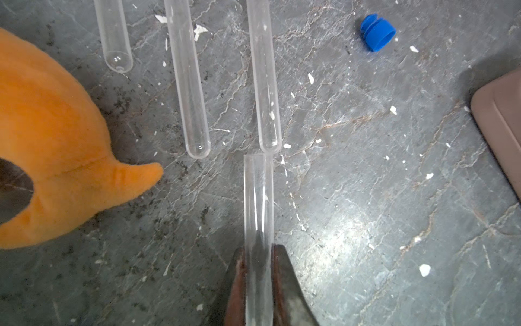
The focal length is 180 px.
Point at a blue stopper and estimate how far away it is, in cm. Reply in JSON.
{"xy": [377, 30], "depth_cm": 12.3}
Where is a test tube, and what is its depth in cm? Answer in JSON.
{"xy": [194, 103], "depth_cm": 10.6}
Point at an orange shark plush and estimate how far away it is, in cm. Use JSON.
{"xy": [55, 139], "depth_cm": 7.9}
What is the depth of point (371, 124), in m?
0.125
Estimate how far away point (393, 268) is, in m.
0.112
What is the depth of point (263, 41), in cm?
12.3
